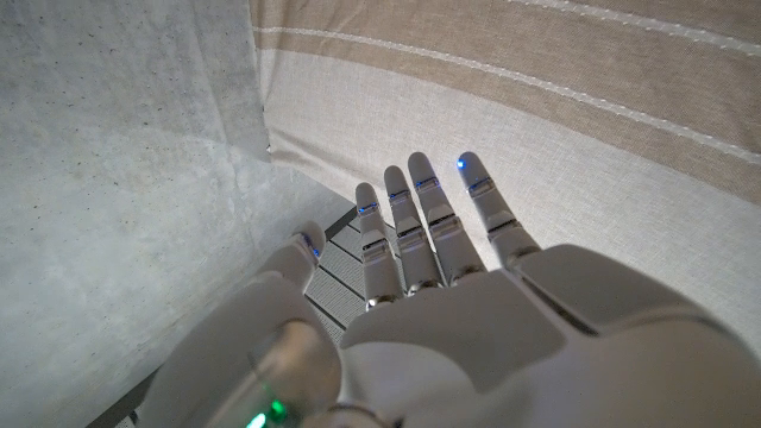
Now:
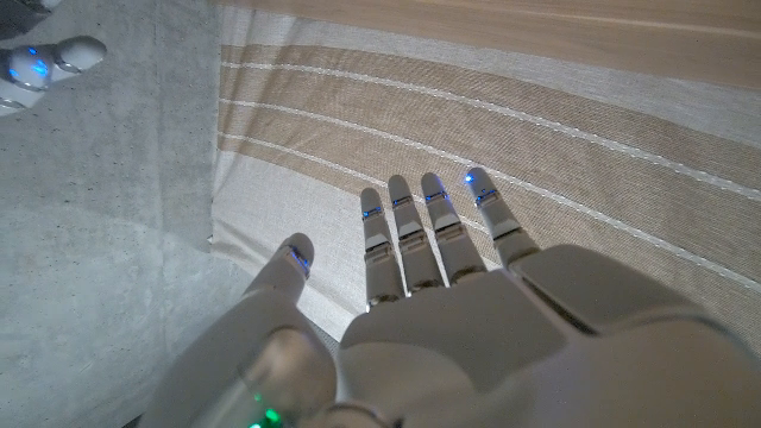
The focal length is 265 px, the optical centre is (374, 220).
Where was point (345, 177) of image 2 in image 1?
[400, 57]
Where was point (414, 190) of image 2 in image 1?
[485, 59]
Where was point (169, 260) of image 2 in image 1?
[239, 172]
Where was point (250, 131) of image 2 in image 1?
[286, 19]
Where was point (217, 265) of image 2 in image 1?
[279, 173]
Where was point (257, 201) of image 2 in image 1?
[307, 102]
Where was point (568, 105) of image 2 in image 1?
out of view
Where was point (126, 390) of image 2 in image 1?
[234, 277]
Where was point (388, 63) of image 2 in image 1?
out of view
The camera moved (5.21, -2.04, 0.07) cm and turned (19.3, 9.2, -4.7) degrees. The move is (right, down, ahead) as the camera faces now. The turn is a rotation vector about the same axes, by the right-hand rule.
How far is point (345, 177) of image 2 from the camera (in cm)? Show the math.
Match in image 1: (400, 57)
Lens distortion: small, but non-square pixels can throw off triangulation
Depth ≈ 72.4 cm
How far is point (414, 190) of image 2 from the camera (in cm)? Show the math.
Match in image 1: (485, 59)
Lens distortion: small, but non-square pixels can throw off triangulation
Depth ≈ 63.1 cm
